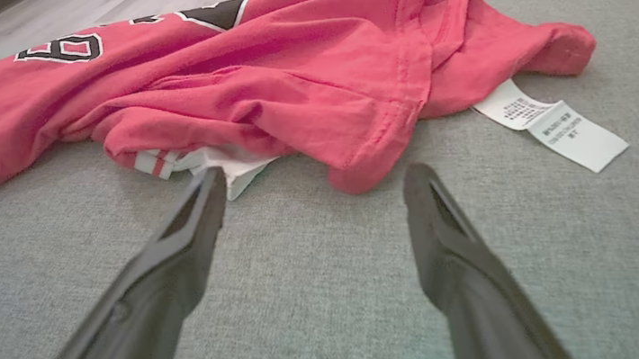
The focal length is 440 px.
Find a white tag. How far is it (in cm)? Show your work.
Pixel: (565, 131)
Edge pixels: (492, 92), (617, 156)
Size in the image = √((617 − 492)² + (156 − 92)²) = 140 px
True size ≈ 6.2 cm
Distance from the camera = focal length × true size ÷ size in the image = 440 × 6.2 ÷ 140 = 19.5 cm
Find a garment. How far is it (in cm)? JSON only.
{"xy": [269, 75], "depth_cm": 20.8}
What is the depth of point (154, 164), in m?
0.212
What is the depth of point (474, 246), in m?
0.080
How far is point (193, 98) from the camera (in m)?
0.207
